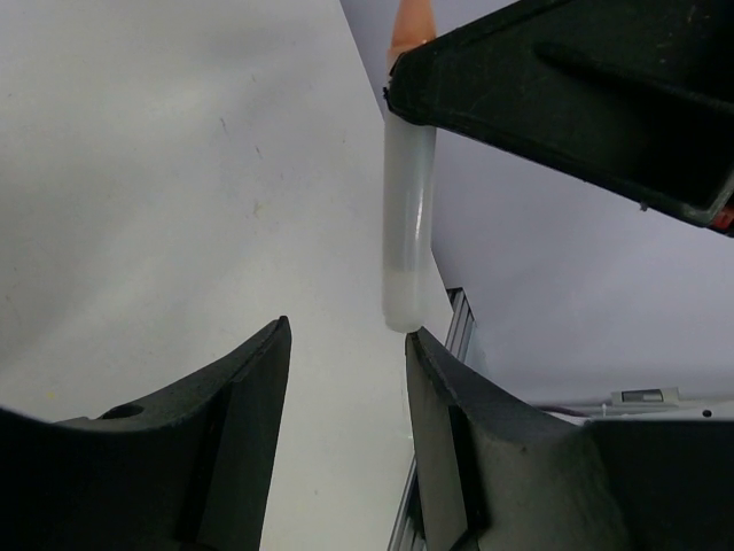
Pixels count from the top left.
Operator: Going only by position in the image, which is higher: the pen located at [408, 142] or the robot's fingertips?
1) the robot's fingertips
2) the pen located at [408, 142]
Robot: 2
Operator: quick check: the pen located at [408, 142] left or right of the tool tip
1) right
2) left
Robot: 1
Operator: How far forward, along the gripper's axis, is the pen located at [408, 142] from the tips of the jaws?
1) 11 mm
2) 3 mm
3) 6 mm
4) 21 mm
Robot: 4
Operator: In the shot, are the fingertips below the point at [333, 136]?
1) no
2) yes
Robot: 2
